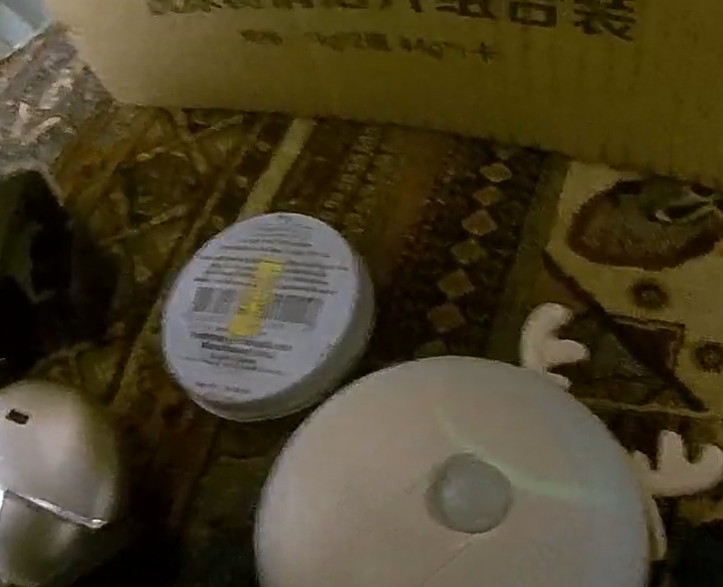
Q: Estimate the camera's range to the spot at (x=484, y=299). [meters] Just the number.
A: 0.141
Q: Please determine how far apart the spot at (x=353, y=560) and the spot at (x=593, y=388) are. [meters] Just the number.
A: 0.066
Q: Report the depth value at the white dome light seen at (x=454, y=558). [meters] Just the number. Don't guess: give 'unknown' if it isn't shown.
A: 0.084
